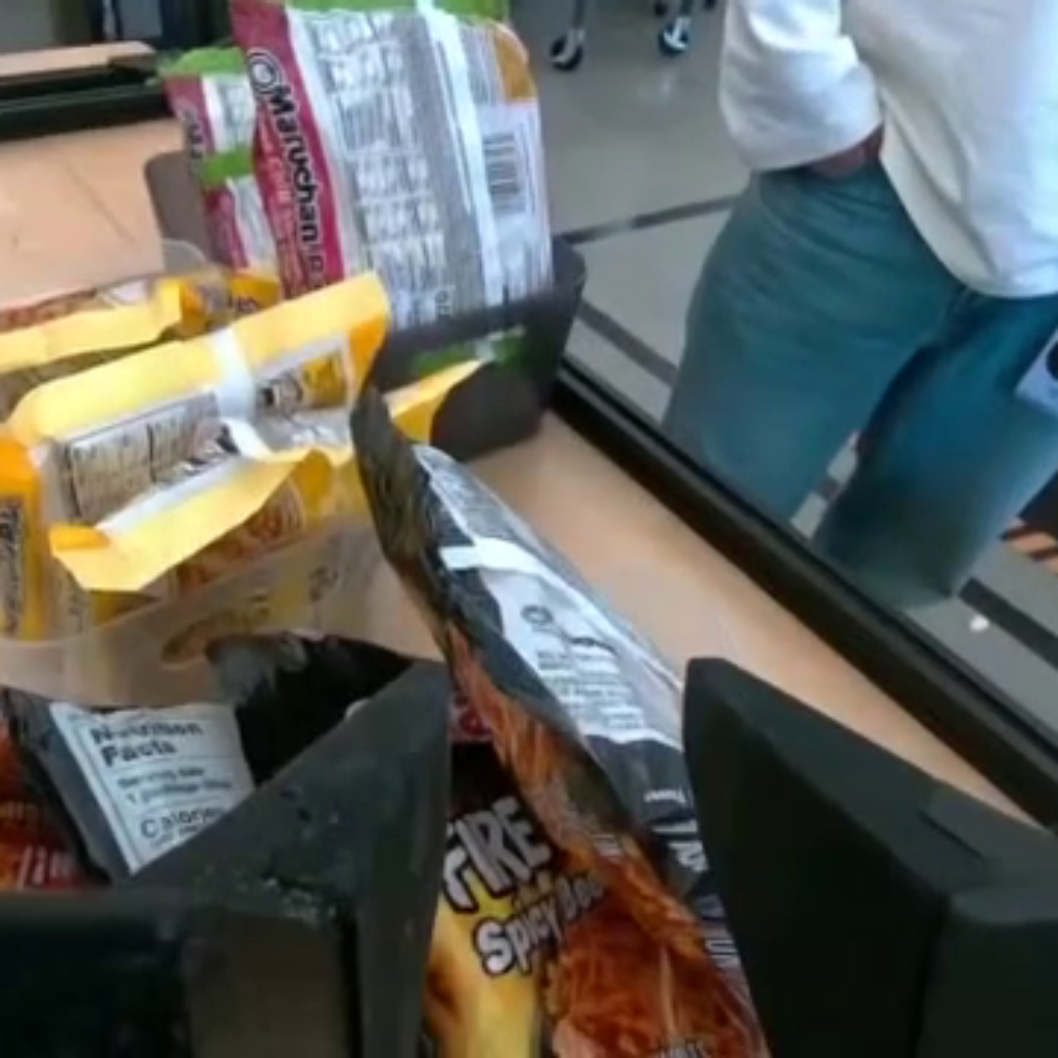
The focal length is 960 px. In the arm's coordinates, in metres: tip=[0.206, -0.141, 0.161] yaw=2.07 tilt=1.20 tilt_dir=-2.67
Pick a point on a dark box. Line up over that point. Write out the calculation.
Dark box: at (498, 351)
Going straight down, the gripper lands at: (489, 1033)
Error right in the picture: about 0.009 m
Error up in the picture: about 0.269 m
Picture right, in the arm's axes = (cos(yaw), sin(yaw)) = (cos(2.07), sin(2.07)) = (-0.479, 0.878)
Picture up, in the arm's axes = (-sin(yaw), cos(yaw)) = (-0.878, -0.479)
Move = error right * picture right + error up * picture up = 0.009 * (-0.479, 0.878) + 0.269 * (-0.878, -0.479) = (-0.240, -0.121) m
New position = tip + move = (0.206, -0.141) + (-0.240, -0.121) = (-0.034, -0.262) m
Distance to move = sqrt((-0.240)^2 + (-0.121)^2) = 0.269 m
Lined up before the move (within 0.02 m)? 0.269 >= 0.02, so no
